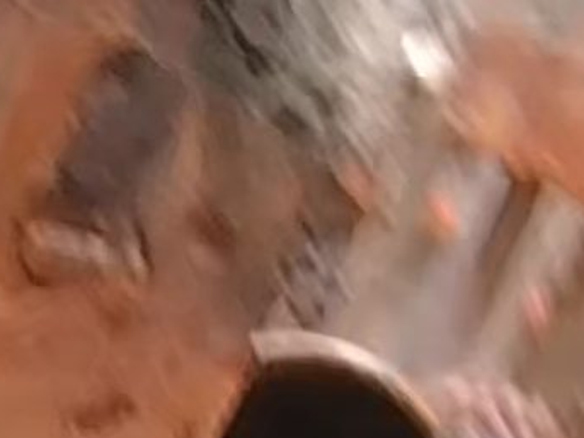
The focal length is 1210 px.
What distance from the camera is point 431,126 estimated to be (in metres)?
1.027

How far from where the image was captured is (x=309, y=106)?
1.869 metres

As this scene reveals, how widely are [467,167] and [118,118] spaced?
2.438 feet

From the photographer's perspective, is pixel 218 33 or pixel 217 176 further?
pixel 218 33

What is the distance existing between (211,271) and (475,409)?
677 millimetres

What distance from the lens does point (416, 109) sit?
1.055m

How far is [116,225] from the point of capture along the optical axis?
357 millimetres

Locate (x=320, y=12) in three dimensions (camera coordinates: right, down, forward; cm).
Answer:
(4.4, -31.0, 182.5)

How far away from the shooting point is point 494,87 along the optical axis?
3.107 feet

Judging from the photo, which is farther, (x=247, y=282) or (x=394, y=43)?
(x=394, y=43)

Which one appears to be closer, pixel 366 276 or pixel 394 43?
pixel 366 276

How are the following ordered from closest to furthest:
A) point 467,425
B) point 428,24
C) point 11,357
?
point 11,357 < point 467,425 < point 428,24

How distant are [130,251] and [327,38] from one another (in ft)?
4.932

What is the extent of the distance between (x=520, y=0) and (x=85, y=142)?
4.852 ft

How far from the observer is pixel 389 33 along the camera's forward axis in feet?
5.896

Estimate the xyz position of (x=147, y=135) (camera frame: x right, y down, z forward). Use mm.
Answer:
(-43, -25, 360)

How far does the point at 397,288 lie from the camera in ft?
3.559

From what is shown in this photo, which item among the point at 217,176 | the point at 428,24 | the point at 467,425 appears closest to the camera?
the point at 217,176

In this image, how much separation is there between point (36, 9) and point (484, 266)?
48.0cm

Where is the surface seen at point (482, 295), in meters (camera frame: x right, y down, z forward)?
(0.164, 0.066, 1.035)

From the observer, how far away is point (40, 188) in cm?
35.4

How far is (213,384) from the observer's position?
1.303 ft

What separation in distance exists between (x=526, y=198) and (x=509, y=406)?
176 mm
